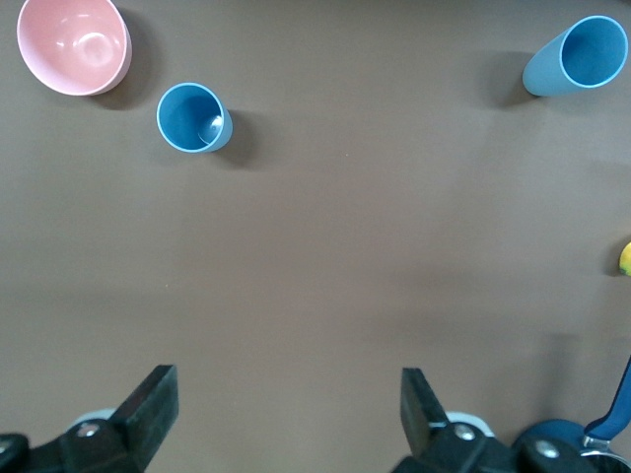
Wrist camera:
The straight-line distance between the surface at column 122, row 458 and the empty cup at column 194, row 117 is 19.9 in.
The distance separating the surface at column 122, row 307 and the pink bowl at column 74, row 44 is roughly 14.9 in.
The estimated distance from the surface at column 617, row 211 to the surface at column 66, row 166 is 32.3 in.
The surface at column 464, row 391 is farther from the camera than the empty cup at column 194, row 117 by 3.5 in.
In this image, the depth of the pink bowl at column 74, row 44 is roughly 20.1 in.
